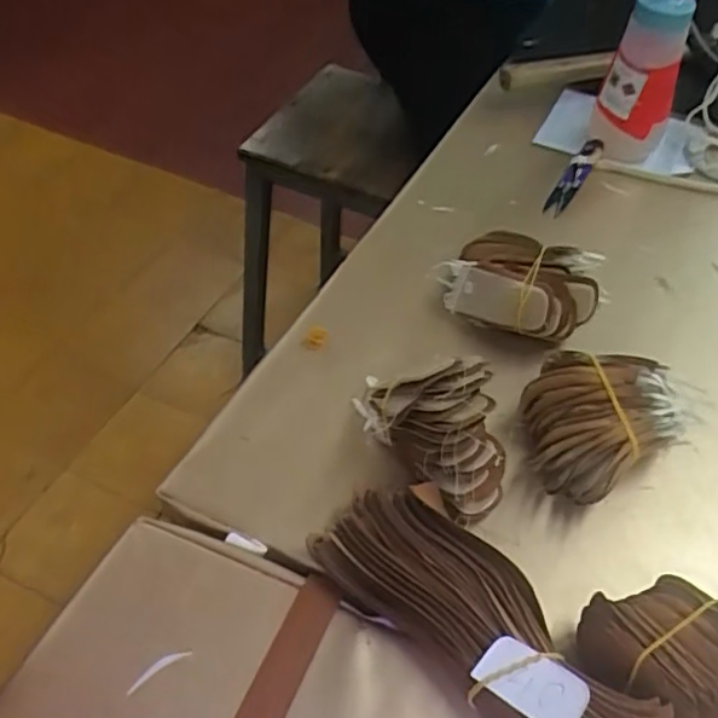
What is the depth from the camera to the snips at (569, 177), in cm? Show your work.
Opposite edges: (597, 139), (552, 211)
True size parallel to the image plane ≈ 7.2 cm
Size in pixels = √((597 − 552)² + (211 − 139)²) = 85 px
Focal length ≈ 710 px
Depth = focal length × true size / size in pixels = 710 × 7.2 / 85 = 60.1 cm
